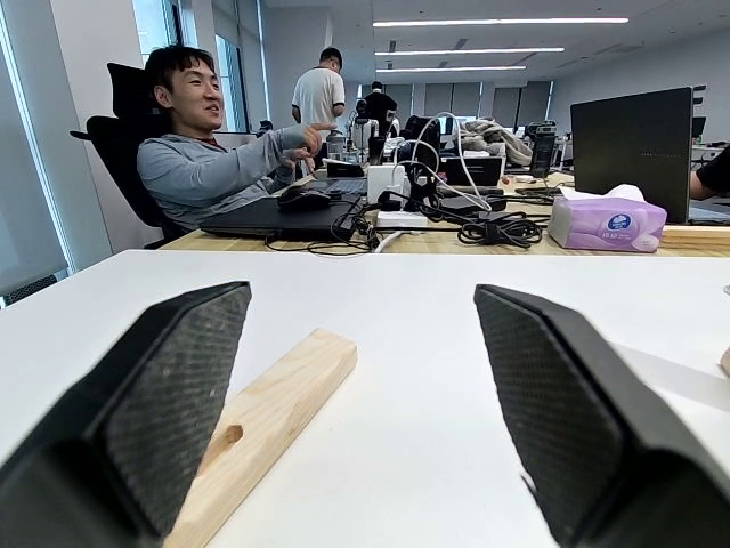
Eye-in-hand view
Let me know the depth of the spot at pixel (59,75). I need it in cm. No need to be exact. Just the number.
110
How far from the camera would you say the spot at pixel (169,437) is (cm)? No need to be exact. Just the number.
6
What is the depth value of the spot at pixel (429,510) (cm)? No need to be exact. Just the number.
15
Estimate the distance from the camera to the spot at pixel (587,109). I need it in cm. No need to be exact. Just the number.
83
